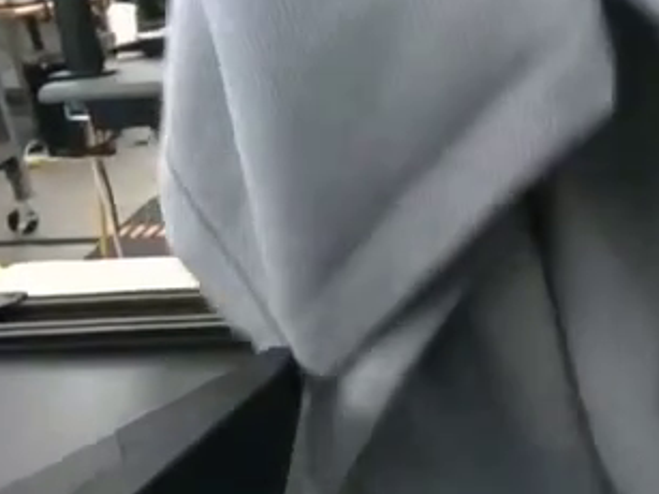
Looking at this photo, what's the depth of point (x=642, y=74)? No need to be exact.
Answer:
9cm
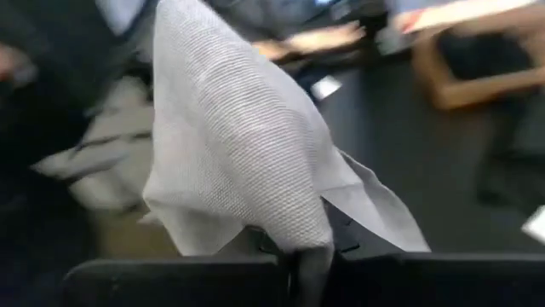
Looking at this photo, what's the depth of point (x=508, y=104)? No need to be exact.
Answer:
50cm
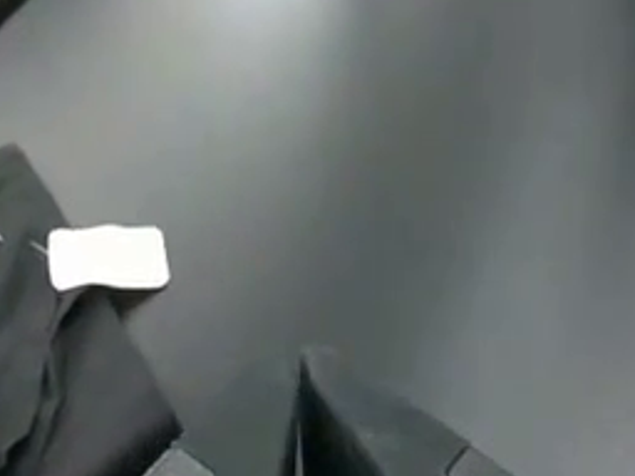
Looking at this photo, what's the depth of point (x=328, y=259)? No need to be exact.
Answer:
33cm
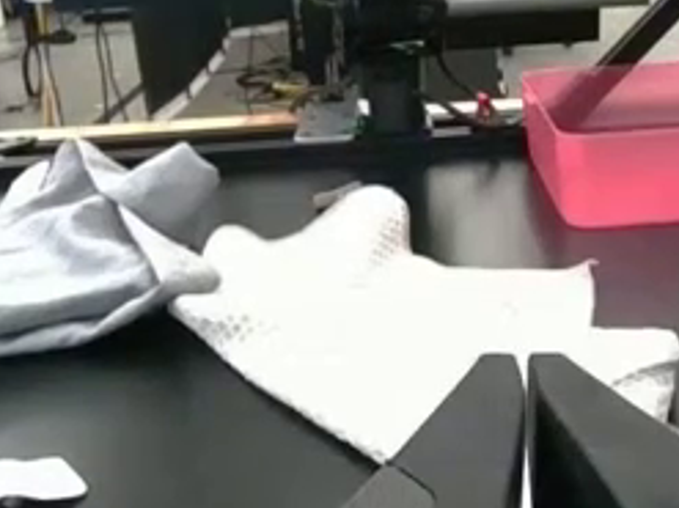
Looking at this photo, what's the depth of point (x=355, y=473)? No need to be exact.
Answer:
37cm
